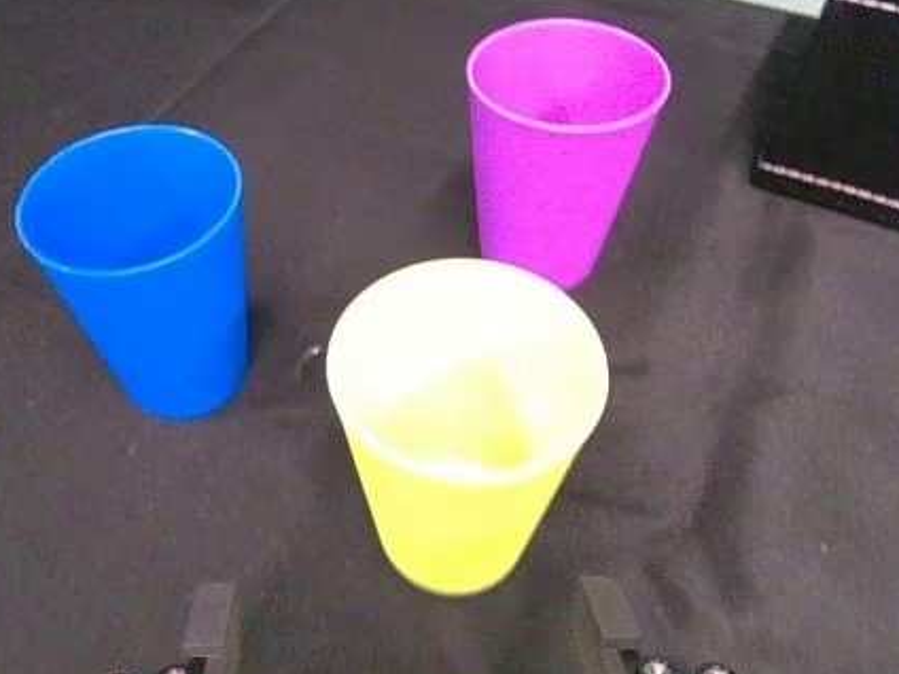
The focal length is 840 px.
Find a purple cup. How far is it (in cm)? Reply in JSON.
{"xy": [565, 92], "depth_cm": 30.0}
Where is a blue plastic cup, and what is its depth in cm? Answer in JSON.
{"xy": [130, 217], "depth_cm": 27.0}
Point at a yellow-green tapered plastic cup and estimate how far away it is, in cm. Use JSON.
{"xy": [465, 365], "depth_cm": 22.9}
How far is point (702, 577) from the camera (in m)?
0.24
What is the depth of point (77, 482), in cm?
27.0
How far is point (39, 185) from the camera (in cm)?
23.9
